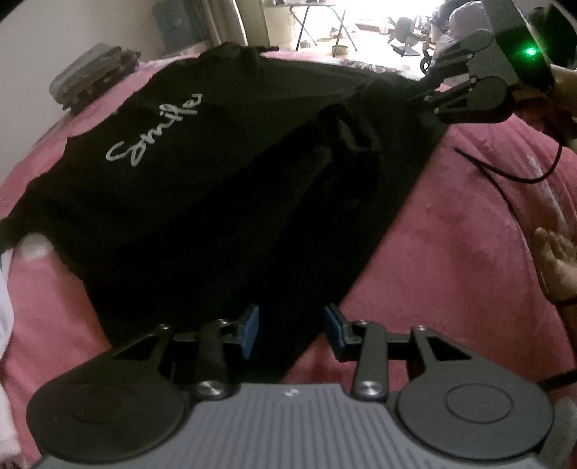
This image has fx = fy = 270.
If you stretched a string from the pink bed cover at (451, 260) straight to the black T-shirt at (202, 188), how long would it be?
214 mm.
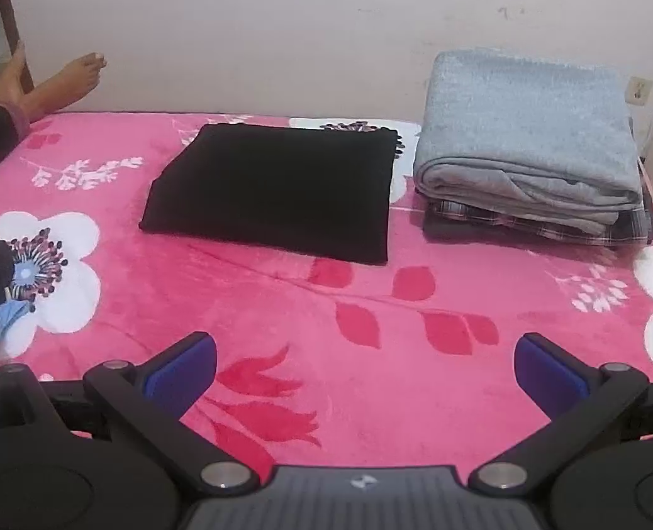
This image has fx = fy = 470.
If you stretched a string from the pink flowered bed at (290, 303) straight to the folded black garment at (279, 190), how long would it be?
164 mm.
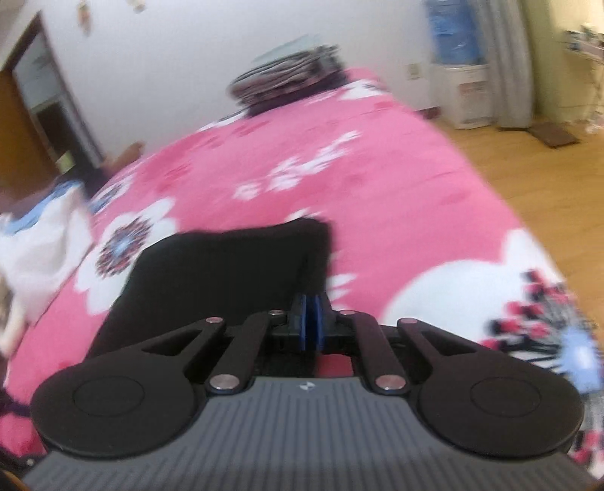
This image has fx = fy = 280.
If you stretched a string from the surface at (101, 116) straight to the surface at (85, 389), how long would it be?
2418 mm.
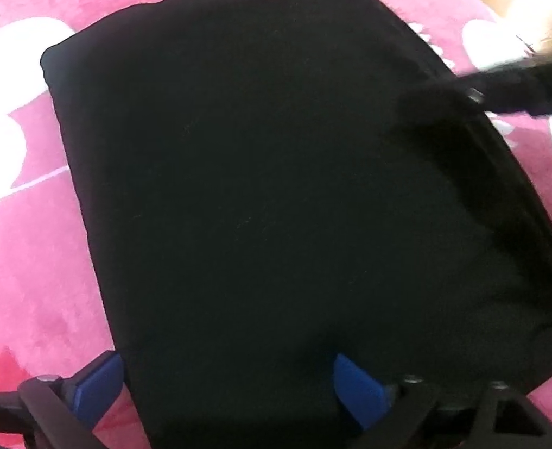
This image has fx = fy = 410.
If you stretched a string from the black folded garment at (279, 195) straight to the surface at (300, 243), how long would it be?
23 mm.
